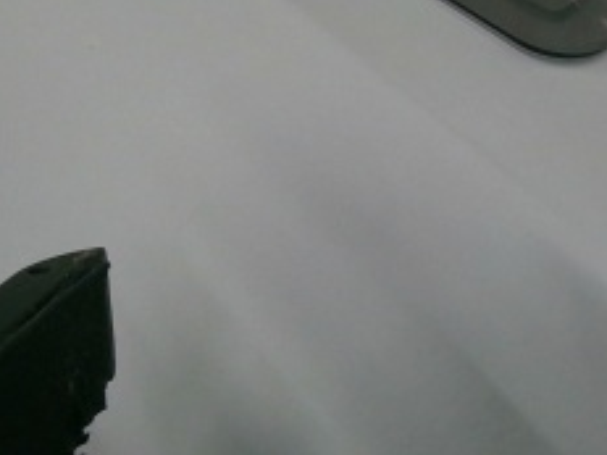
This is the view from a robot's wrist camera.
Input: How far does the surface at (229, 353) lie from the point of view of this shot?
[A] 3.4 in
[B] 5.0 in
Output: B
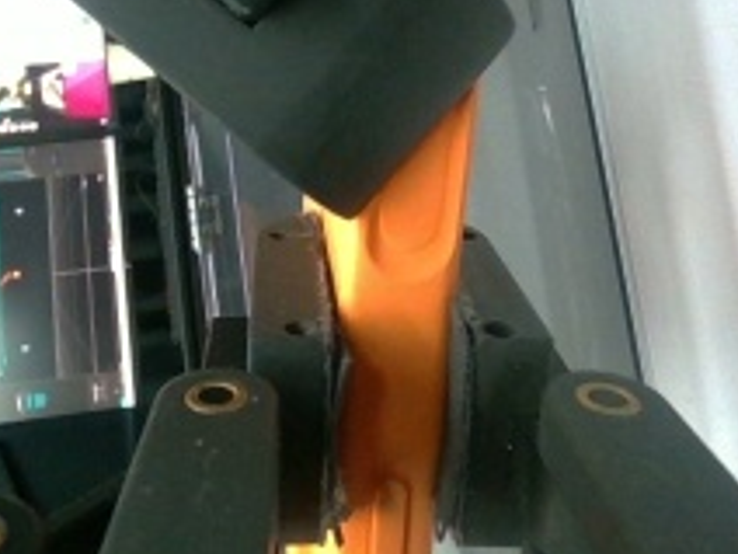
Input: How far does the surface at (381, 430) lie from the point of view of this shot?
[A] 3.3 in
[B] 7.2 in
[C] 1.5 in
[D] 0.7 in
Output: A
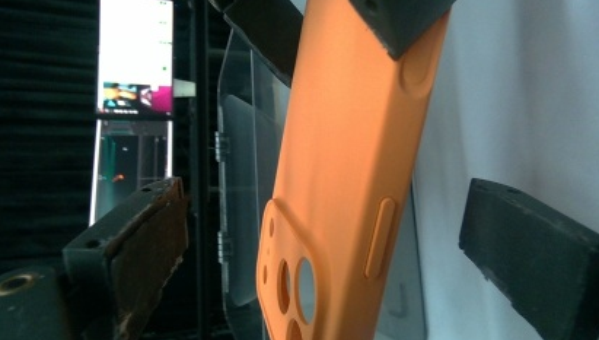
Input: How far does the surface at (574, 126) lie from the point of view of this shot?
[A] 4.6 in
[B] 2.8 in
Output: A
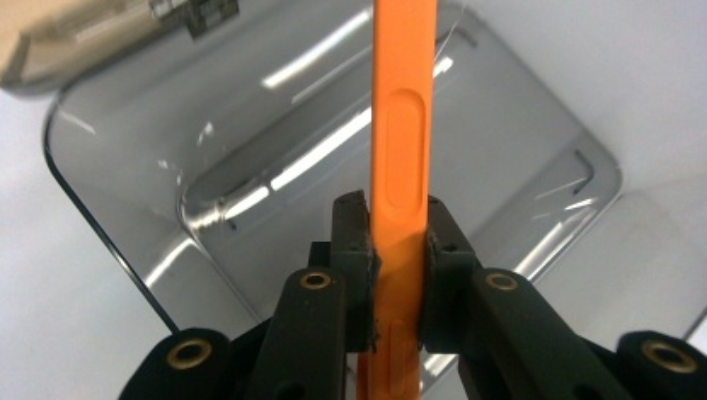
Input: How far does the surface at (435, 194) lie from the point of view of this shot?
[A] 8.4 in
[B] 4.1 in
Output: A
